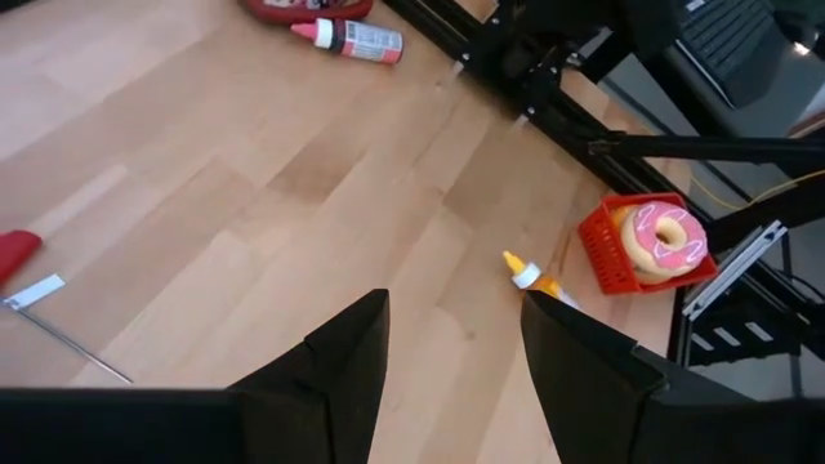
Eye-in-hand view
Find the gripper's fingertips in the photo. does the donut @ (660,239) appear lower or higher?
higher
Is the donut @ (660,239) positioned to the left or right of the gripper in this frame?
right
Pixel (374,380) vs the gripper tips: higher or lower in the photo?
lower
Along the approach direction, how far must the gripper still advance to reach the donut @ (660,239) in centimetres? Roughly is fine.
32
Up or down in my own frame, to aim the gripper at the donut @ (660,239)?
down
